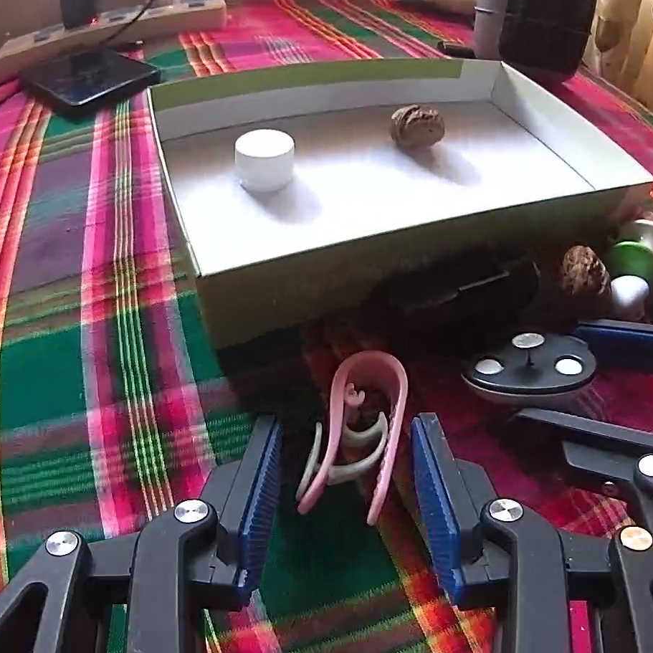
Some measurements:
### If y counts upward from the bottom of the image, does min(y of the pink clip, y of the walnut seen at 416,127) equal the y of the pink clip?
Yes.

### Would 'it's to the right of the walnut' be a correct hint for locating the white cap seen at 264,153 in this photo?
No.

### If the true camera distance of the pink clip were mistakenly recorded as the distance of the walnut, would the recorded value for the walnut be too high or too low?
Too low.

### If a text caption were centered exactly between the walnut and the white cap seen at 264,153, on which side of the caption would the white cap seen at 264,153 be: left or right?
Left.

